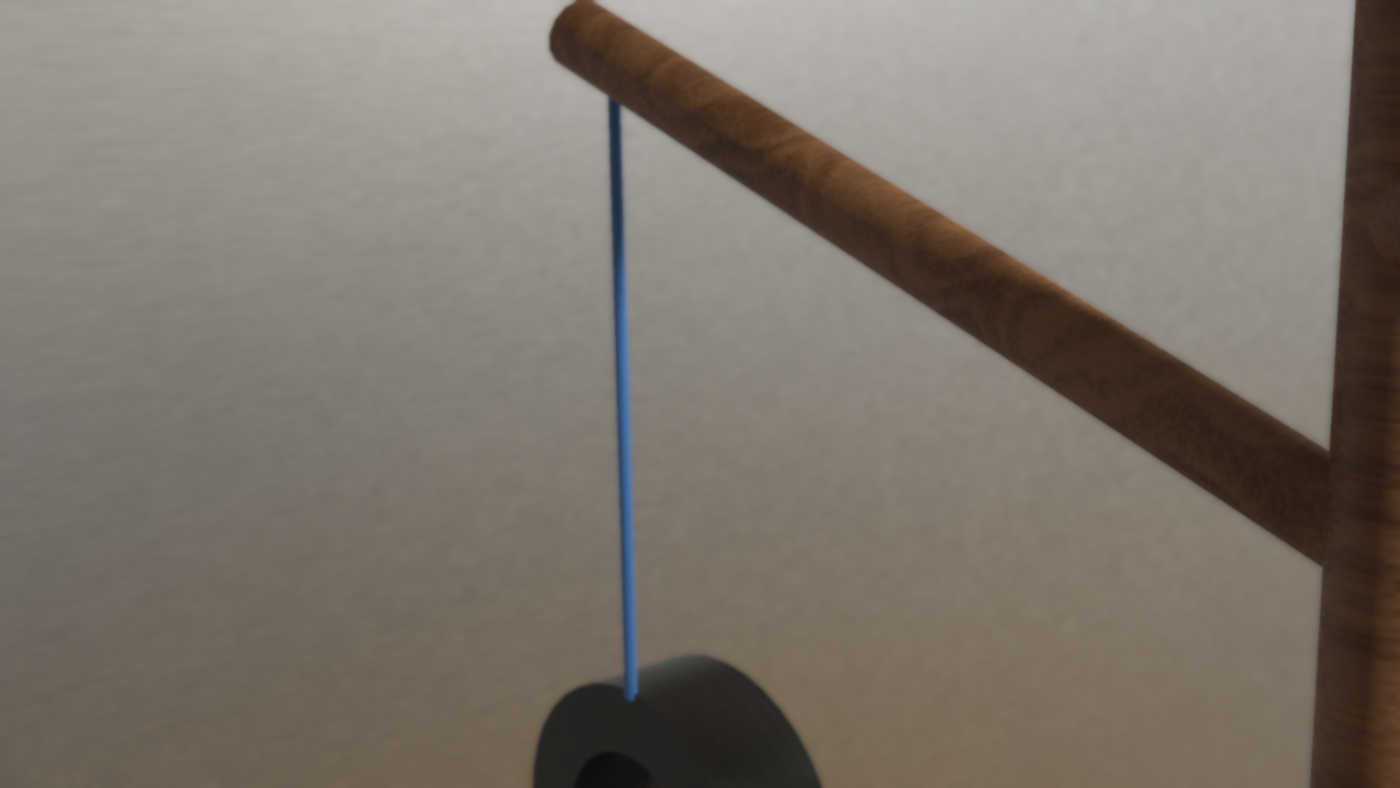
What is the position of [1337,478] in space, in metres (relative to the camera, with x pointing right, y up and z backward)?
(0.062, -0.008, -0.182)

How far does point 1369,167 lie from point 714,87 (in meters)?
0.097

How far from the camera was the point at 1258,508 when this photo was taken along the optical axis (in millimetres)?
191

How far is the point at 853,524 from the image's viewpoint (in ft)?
2.756

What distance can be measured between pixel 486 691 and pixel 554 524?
65 millimetres

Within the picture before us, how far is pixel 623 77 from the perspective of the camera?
0.841 ft

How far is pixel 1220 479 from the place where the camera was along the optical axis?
194 mm

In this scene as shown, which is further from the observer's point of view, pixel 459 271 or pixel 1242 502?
pixel 459 271

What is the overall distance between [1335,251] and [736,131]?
3.560ft

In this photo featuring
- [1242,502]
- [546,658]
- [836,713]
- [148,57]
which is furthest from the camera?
[836,713]

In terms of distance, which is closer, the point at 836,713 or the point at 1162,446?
the point at 1162,446

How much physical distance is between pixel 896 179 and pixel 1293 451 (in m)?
0.650

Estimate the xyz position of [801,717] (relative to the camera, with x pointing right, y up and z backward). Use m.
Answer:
(0.045, -0.143, -0.828)

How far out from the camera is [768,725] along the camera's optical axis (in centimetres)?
28.6

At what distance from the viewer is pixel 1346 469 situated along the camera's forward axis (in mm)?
181

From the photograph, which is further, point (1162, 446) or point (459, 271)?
point (459, 271)

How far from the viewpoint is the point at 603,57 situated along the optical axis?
0.850 feet

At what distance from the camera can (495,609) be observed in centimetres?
66.9

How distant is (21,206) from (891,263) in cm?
35.2

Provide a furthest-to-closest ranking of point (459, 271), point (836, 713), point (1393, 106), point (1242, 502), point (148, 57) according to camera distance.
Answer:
point (836, 713)
point (459, 271)
point (148, 57)
point (1242, 502)
point (1393, 106)

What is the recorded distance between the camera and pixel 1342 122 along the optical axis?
1.223 meters

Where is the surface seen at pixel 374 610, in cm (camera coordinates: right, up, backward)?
(-10.8, -7.2, -62.5)

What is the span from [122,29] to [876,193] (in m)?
0.357
